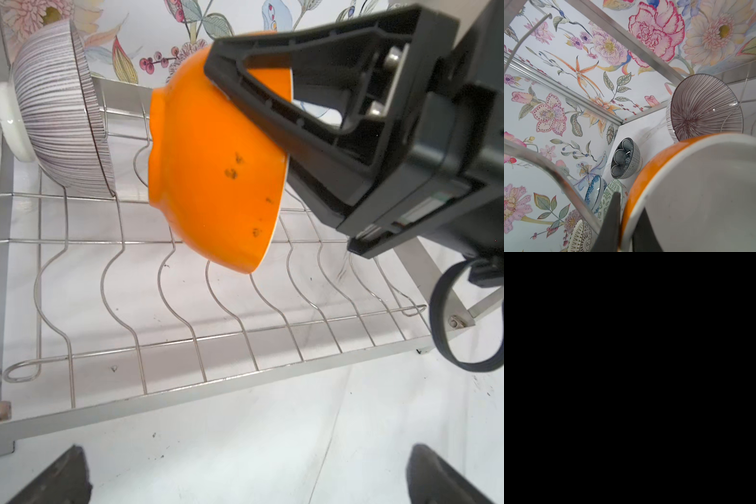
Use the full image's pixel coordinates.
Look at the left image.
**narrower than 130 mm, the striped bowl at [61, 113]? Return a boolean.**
true

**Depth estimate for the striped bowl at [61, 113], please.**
roughly 199 mm

